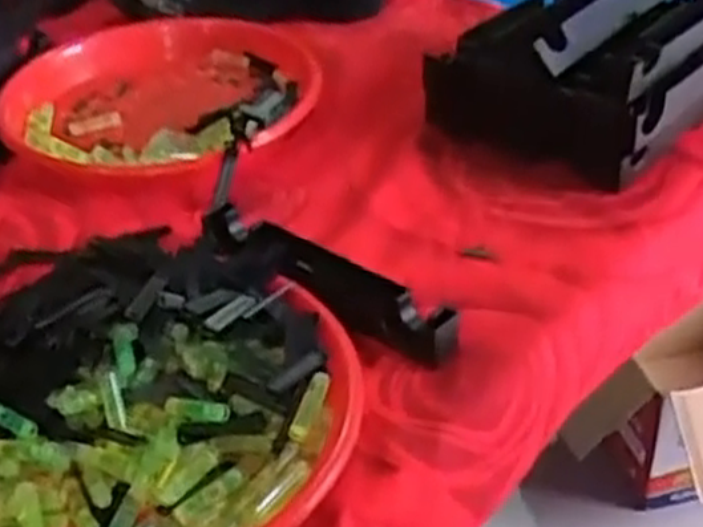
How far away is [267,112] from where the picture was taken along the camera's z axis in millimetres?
805

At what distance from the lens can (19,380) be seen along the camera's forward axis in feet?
1.802

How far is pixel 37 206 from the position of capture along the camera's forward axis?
0.753 metres

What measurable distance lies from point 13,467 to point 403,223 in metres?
0.309

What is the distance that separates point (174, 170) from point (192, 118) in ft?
0.361

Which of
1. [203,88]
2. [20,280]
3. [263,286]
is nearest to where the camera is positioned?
[263,286]

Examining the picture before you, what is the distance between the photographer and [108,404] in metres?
0.554

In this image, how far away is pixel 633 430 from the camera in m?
1.087

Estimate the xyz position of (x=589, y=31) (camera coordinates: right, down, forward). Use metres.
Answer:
(0.182, -0.178, 0.791)

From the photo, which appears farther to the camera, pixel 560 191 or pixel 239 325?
pixel 560 191

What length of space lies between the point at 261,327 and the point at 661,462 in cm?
69.7

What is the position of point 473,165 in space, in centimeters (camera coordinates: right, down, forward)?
(9.1, -7.3, 76.1)

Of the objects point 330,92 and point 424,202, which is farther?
point 330,92

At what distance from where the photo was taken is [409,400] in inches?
22.54

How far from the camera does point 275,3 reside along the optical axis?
102.7 cm

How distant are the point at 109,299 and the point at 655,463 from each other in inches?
29.17

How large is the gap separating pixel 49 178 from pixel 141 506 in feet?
1.135

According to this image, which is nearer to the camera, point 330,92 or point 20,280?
point 20,280

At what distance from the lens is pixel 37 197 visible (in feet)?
2.519

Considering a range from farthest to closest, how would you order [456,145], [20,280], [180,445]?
[456,145], [20,280], [180,445]

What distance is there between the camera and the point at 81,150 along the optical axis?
769mm

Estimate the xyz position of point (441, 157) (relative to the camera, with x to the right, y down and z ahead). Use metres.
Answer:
(0.068, -0.080, 0.776)

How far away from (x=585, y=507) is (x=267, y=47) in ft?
2.008
